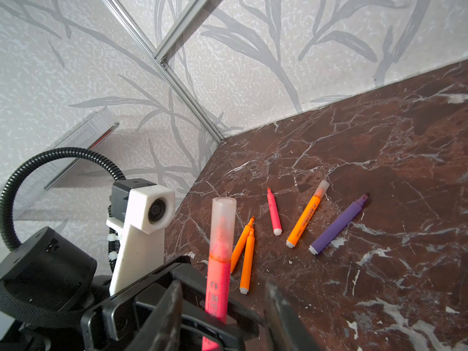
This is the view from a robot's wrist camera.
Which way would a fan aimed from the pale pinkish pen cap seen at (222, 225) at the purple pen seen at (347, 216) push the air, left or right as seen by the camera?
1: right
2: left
1
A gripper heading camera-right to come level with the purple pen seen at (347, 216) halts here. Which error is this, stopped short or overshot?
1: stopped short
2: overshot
1
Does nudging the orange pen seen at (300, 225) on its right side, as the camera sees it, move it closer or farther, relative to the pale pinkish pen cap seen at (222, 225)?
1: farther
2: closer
2
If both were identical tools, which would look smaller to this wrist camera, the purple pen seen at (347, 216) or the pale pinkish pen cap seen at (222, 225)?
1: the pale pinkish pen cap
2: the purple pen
2
